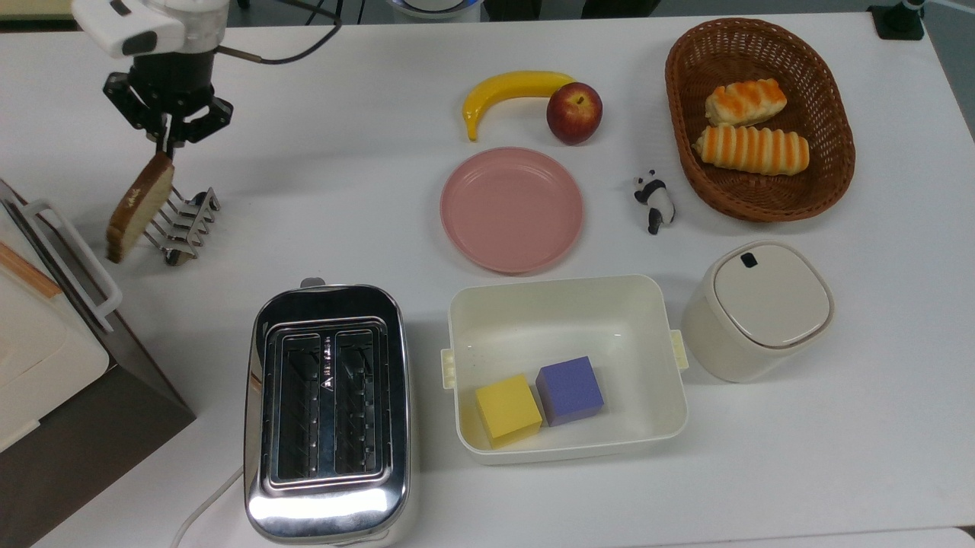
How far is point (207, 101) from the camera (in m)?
0.726
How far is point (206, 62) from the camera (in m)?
0.680
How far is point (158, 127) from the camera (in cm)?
74.6
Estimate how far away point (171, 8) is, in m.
0.604
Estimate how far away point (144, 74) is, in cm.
67.0
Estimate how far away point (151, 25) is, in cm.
60.1
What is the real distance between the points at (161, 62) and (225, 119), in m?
0.098
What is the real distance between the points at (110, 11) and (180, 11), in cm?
5.7
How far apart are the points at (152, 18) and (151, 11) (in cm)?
0.8
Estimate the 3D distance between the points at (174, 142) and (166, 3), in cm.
20.6
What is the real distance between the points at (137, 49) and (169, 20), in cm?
3.9
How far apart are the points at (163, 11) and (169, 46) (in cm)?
3.3
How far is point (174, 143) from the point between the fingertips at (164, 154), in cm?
3.0
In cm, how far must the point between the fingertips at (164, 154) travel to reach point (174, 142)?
3.1
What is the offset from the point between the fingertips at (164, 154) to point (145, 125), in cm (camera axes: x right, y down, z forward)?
0.0, -2.4, -4.4
